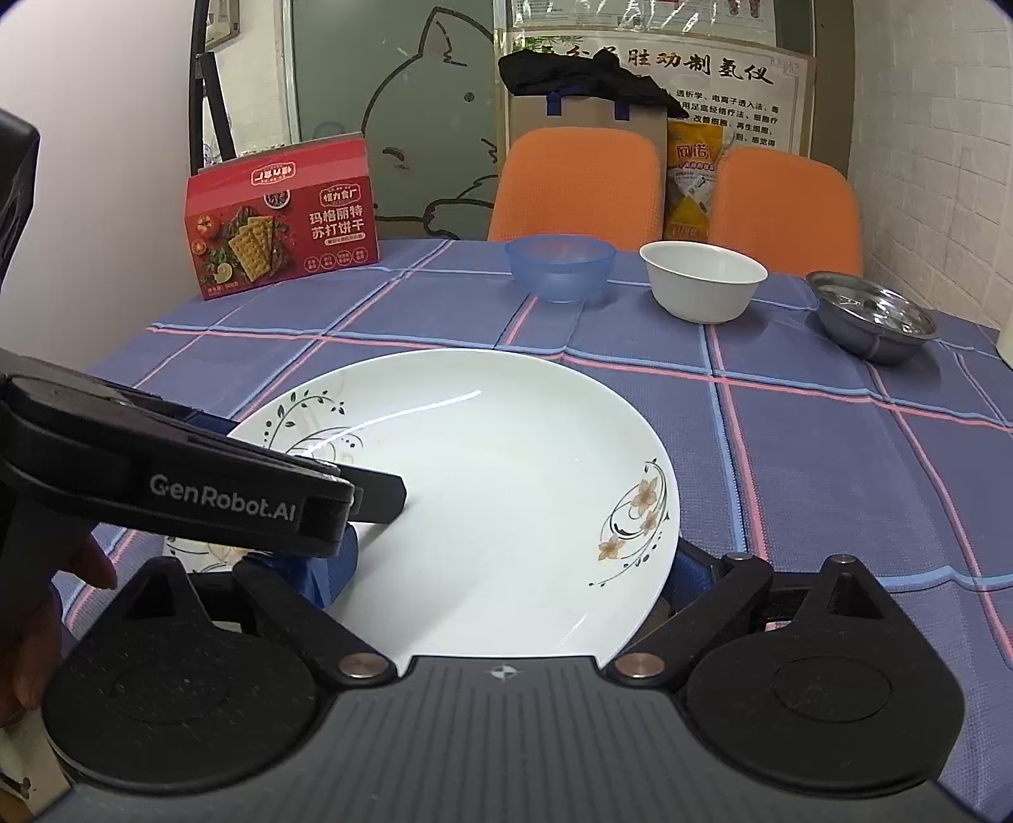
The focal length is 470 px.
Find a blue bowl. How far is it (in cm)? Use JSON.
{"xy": [557, 267], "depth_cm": 37.6}
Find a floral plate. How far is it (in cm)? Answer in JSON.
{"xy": [532, 538], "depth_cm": 15.0}
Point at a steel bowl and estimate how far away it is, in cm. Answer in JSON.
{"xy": [849, 324], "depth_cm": 31.3}
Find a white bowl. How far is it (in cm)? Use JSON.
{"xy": [698, 281], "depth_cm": 33.7}
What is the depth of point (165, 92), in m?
0.458
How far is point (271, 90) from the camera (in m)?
1.403
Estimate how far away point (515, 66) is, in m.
1.047
